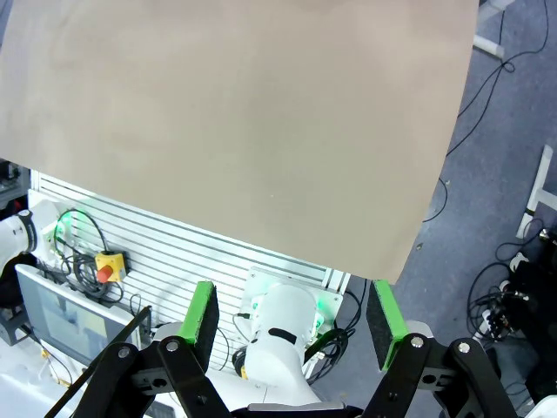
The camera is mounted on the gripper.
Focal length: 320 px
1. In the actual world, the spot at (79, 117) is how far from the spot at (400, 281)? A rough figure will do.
roughly 60 inches
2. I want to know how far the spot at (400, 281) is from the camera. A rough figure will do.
About 60 inches.
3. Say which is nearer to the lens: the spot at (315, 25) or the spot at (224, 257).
Should be the spot at (315, 25).
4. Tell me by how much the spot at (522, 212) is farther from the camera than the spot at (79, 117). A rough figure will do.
Roughly 28 inches farther from the camera.
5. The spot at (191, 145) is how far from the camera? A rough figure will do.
Its depth is about 22 inches.
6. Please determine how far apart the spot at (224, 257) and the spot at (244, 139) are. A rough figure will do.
Approximately 13 inches.
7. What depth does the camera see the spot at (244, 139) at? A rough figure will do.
Its depth is about 21 inches.
